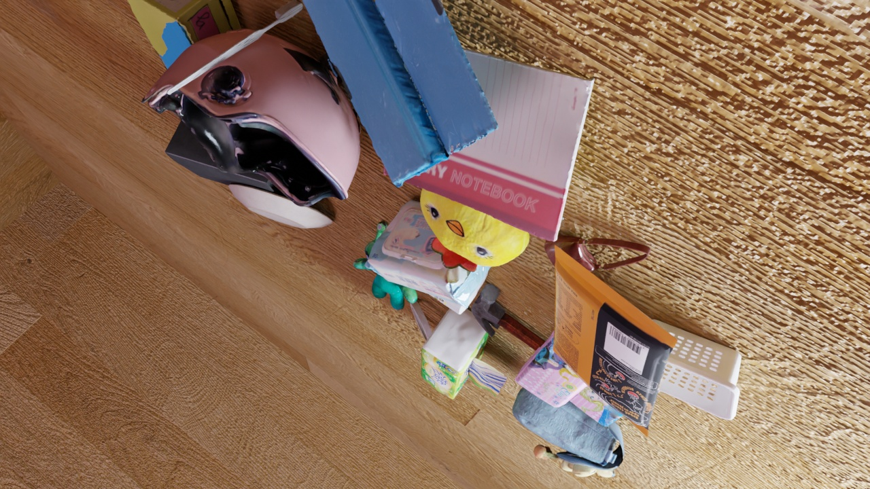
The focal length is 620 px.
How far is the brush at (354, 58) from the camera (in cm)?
67.4
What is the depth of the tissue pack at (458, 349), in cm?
109.7
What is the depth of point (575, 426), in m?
0.954
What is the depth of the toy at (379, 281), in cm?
104.2
